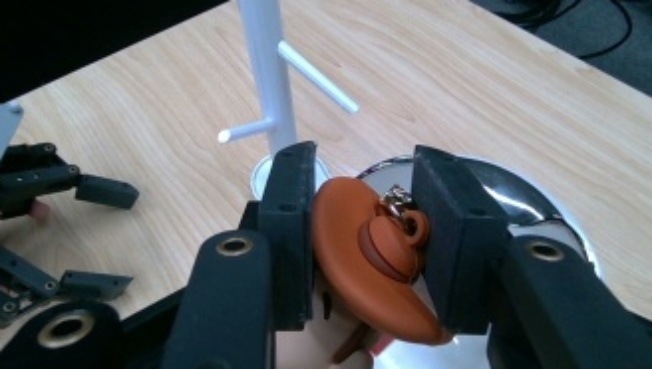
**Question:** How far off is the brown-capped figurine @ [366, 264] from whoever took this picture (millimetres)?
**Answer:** Around 85 millimetres.

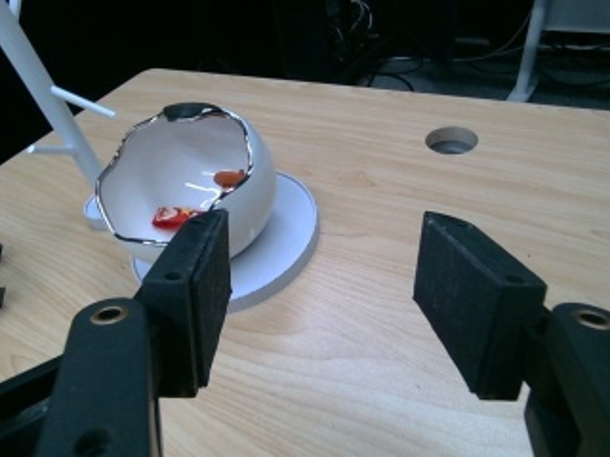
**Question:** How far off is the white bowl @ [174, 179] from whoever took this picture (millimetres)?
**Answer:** Around 363 millimetres.

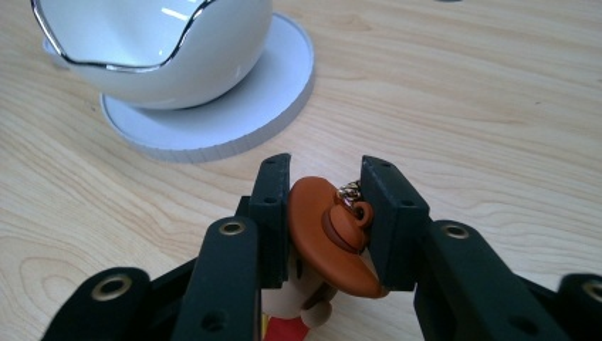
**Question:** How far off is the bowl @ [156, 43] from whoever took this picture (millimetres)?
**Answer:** Around 234 millimetres.

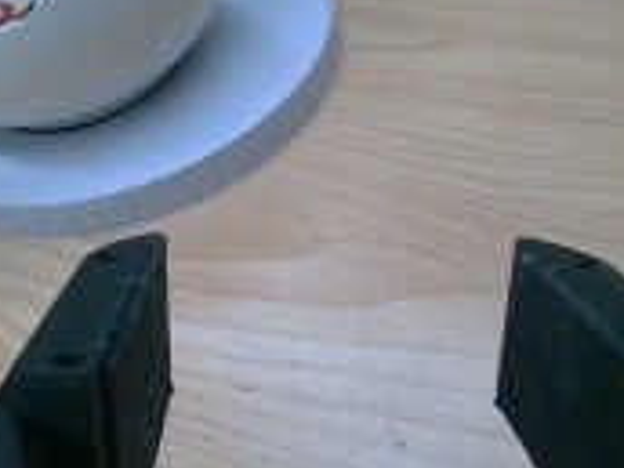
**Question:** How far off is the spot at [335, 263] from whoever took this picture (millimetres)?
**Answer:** Around 226 millimetres.

